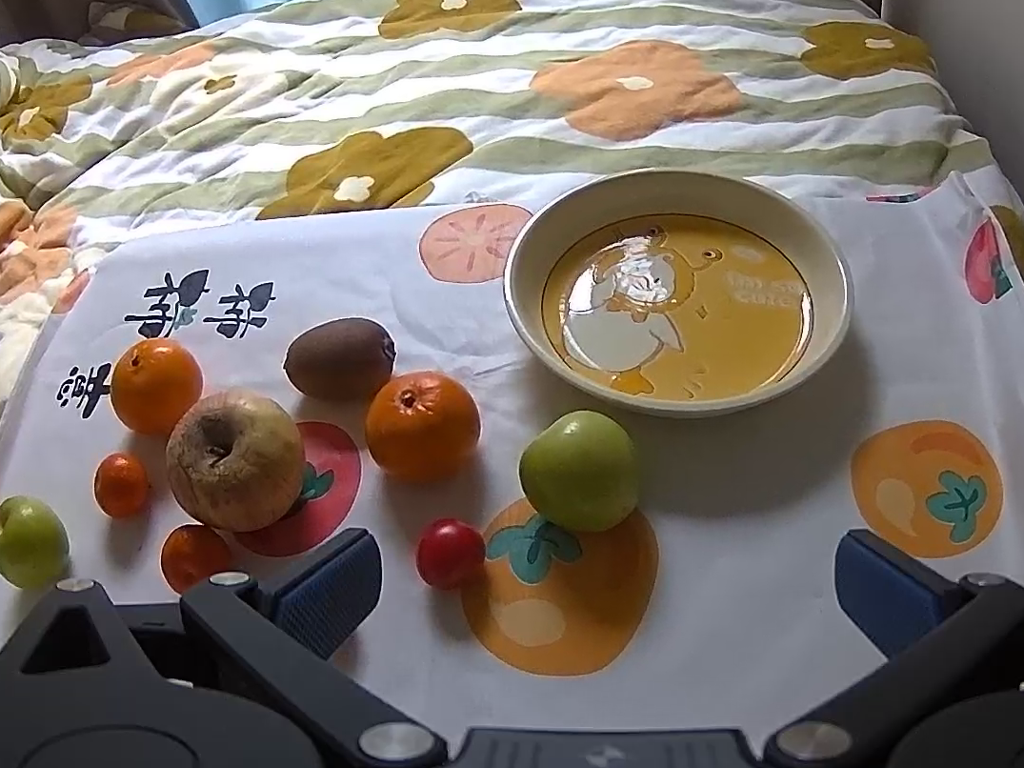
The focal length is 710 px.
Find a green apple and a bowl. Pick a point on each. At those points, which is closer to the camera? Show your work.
Green apple: pixel (580, 480), depth ≈ 31.4 cm
Bowl: pixel (670, 291), depth ≈ 43.4 cm
Comparison: 31.4 < 43.4
Answer: green apple
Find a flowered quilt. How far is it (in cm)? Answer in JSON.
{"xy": [500, 85], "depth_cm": 96.9}
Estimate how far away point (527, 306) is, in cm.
40.6
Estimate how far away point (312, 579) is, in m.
0.100
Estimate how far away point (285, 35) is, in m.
1.146
